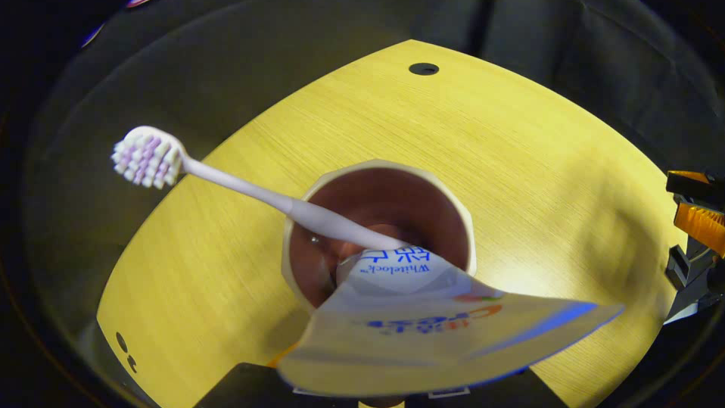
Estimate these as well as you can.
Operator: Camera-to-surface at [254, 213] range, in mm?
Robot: 257 mm
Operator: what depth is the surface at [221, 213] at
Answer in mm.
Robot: 265 mm
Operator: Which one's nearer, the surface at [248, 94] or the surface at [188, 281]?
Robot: the surface at [188, 281]
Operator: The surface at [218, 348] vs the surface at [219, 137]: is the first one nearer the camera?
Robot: yes
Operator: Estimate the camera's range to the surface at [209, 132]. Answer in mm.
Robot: 280 mm
